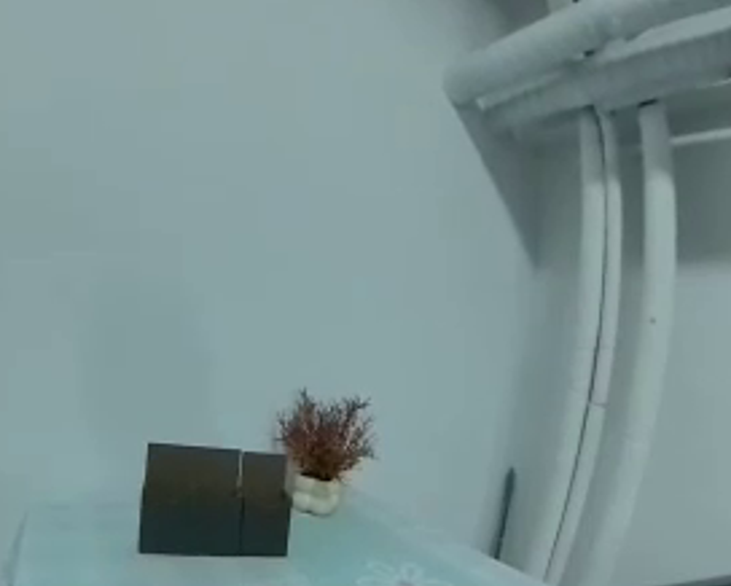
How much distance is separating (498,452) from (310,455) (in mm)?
863

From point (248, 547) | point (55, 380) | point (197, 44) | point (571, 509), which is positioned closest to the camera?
point (248, 547)

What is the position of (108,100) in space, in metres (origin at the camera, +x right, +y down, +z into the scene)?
(-0.479, -0.415, 0.710)

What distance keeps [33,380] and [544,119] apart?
64.05 inches

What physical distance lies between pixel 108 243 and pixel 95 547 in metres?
0.552

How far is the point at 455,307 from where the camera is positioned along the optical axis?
1244 mm

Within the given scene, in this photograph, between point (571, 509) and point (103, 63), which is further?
point (571, 509)

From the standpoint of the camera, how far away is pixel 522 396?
145.4 cm

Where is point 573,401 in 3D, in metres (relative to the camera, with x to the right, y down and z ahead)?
(0.596, 0.277, 1.105)

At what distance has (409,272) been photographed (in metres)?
1.140

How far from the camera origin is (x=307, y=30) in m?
1.019

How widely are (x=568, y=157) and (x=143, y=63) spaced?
55.69 inches

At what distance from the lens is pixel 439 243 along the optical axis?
1.222 metres

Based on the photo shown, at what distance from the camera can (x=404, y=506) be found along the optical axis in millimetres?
1078

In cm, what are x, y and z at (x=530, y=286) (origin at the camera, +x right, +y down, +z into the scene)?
(59.5, -3.9, 150.4)

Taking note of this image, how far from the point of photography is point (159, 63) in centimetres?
78.1

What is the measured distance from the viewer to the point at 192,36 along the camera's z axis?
2.728 feet

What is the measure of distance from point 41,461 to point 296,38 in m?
1.128

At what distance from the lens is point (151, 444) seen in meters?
0.546

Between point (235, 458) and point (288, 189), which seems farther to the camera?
point (288, 189)

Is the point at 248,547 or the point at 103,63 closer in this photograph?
the point at 248,547

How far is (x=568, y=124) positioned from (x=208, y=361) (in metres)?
1.390

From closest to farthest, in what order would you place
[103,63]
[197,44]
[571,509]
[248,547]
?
[248,547]
[103,63]
[197,44]
[571,509]
